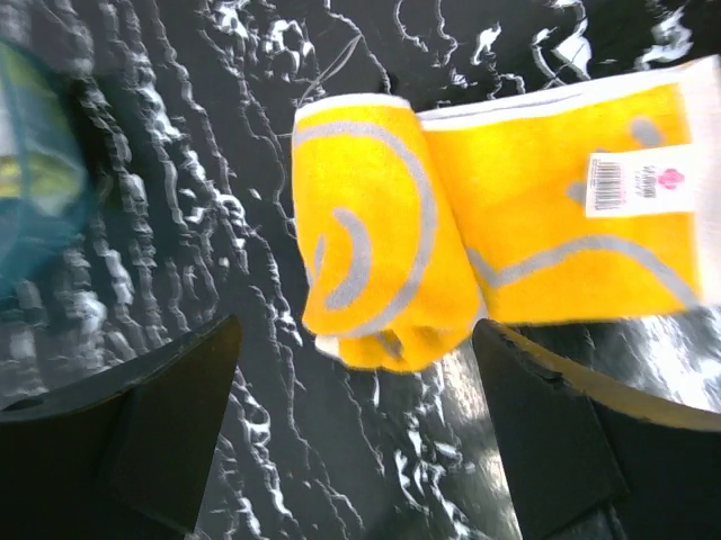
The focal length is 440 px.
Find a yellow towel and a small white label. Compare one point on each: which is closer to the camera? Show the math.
Yellow towel: pixel (429, 208), depth ≈ 22.5 cm
Small white label: pixel (642, 182), depth ≈ 20.3 cm
Compare the depths: 20.3 < 22.5
Answer: small white label
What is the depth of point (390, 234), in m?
0.222
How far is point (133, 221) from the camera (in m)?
0.392
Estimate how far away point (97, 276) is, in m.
0.419
